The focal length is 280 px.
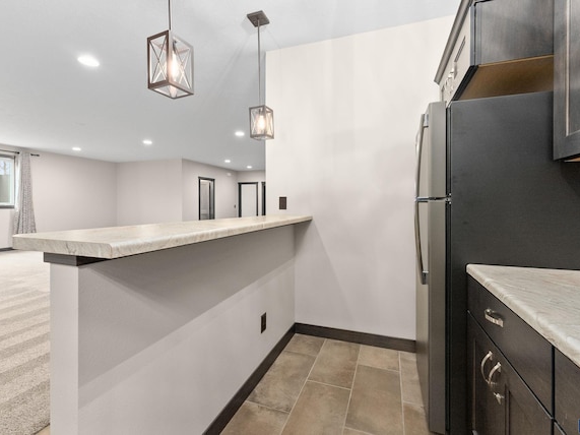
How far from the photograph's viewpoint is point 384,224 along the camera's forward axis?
224 centimetres

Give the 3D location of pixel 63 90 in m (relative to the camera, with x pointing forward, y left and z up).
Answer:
(3.47, 2.73, 1.53)

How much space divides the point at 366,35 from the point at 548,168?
176 centimetres

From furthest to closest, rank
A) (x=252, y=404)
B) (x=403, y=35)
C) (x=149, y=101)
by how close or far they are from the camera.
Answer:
(x=149, y=101) → (x=403, y=35) → (x=252, y=404)

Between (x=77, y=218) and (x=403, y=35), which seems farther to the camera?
(x=77, y=218)

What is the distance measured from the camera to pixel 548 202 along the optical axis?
45.0 inches

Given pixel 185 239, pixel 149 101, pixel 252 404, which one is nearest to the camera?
pixel 185 239

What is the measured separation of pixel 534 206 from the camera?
45.8 inches

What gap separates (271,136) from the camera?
2.06 meters

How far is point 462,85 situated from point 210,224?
150 centimetres

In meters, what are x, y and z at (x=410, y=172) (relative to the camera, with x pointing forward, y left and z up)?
(2.16, -0.94, 0.35)

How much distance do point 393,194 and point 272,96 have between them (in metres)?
1.42

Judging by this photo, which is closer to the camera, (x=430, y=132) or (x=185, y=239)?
(x=185, y=239)

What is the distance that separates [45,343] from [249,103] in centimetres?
329

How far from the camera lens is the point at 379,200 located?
2249 mm

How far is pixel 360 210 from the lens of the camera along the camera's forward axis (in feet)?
7.57

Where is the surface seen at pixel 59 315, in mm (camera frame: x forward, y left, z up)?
(810, 647, -275)

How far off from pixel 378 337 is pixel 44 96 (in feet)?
15.6

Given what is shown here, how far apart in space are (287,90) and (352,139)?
764 mm

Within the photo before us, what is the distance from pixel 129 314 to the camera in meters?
0.95

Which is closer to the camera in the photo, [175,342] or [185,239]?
[185,239]

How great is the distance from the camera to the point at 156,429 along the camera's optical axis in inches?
42.3

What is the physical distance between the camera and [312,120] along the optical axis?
96.2 inches
